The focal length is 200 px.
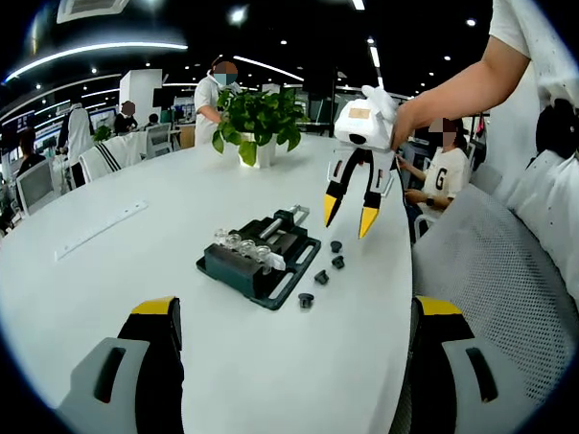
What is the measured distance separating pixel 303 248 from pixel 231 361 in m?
0.201

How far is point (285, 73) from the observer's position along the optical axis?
16.050 feet

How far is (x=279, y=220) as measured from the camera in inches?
12.59

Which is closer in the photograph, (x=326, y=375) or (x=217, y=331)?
(x=326, y=375)

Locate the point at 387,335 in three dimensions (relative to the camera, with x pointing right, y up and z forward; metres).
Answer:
(0.110, -0.134, 0.179)

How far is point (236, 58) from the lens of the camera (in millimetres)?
4254

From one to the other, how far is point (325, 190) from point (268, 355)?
47.0 cm

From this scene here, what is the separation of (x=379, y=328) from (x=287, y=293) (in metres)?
0.119

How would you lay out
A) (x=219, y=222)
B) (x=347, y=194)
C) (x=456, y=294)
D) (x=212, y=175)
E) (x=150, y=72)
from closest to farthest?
(x=456, y=294)
(x=219, y=222)
(x=347, y=194)
(x=212, y=175)
(x=150, y=72)

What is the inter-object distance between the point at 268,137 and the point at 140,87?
621.7cm

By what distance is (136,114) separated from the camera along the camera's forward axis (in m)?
3.912

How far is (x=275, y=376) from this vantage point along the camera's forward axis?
0.470 ft

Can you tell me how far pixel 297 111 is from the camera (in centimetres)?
65.3

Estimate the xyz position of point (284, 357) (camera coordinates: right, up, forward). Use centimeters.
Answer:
(-0.6, -13.7, 16.2)

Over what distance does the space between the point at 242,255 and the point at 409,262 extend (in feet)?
0.873

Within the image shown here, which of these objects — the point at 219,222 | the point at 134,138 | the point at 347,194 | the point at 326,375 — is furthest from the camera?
the point at 134,138

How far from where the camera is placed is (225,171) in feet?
2.240

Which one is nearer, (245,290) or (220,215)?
(245,290)

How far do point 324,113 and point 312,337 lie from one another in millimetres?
2165

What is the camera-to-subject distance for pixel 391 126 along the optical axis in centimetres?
21.7

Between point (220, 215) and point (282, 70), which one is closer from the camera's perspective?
point (220, 215)

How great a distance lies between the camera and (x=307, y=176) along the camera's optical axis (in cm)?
66.0

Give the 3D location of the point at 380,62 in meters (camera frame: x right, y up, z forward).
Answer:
(2.339, 4.001, 3.716)
